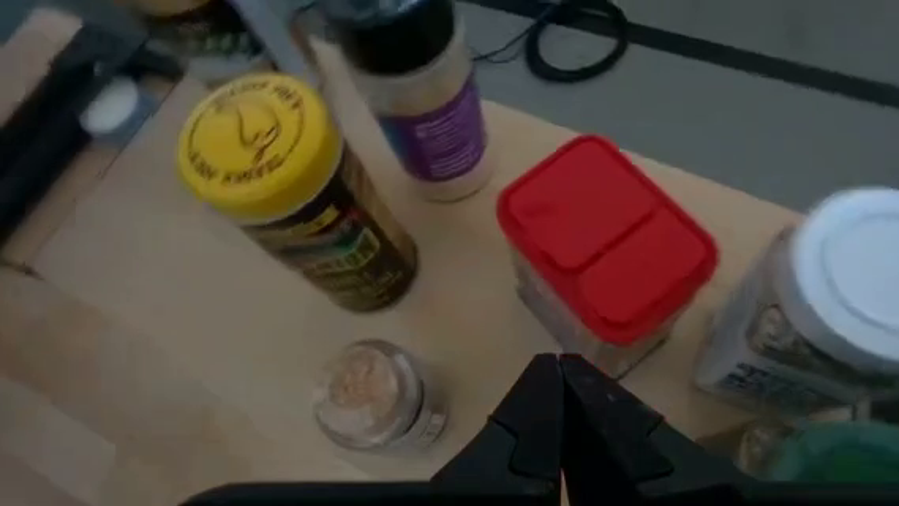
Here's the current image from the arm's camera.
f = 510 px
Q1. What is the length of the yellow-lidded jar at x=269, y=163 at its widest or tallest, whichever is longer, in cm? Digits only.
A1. 11

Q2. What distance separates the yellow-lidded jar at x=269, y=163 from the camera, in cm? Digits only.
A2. 15

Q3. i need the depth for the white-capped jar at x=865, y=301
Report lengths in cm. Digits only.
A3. 12

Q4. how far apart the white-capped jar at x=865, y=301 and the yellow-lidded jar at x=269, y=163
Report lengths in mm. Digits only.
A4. 160

